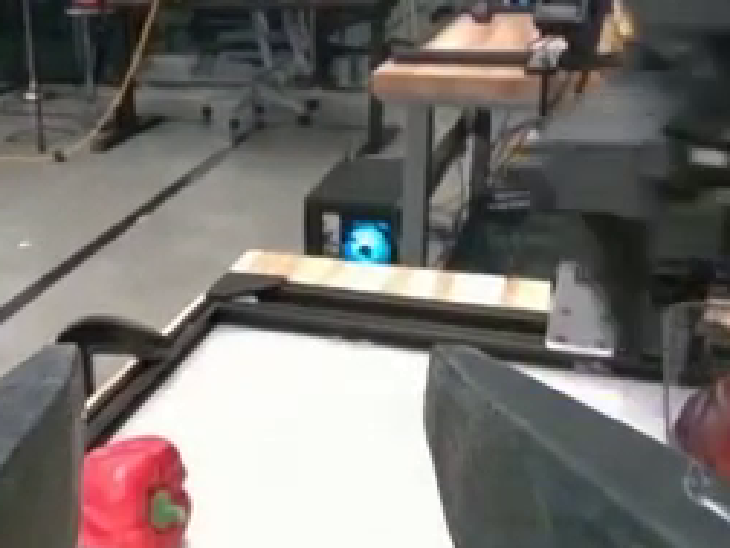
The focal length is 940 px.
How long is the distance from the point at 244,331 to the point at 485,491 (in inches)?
28.83

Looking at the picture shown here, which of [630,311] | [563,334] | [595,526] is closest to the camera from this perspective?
[595,526]

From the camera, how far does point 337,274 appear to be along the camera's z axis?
0.930m

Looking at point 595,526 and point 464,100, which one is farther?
point 464,100

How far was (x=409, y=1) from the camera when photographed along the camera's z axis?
3.668 m

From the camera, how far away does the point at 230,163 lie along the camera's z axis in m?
4.220

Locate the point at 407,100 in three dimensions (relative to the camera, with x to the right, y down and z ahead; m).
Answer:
(0.079, -0.369, 2.032)

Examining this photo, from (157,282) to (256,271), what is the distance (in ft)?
6.869

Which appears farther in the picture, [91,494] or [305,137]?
[305,137]

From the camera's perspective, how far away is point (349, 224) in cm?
227.8

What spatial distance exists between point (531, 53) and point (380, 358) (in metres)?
1.415

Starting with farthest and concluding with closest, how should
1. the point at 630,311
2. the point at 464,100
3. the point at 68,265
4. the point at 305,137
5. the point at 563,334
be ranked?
the point at 305,137 → the point at 68,265 → the point at 464,100 → the point at 563,334 → the point at 630,311

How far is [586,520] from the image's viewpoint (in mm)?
78

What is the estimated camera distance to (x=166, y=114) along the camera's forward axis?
5048 millimetres

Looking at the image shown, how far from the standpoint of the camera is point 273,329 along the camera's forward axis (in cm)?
82.3

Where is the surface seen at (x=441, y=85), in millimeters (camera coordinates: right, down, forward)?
(147, -389, 1988)

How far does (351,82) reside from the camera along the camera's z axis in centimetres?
483.6

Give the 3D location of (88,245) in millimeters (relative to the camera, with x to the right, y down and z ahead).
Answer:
(-990, -102, 3246)

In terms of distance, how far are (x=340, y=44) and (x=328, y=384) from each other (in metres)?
4.077

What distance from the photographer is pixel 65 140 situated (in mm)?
4563

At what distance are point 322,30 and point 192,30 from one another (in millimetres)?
681

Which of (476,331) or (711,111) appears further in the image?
(476,331)

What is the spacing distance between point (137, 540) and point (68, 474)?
17.91 inches
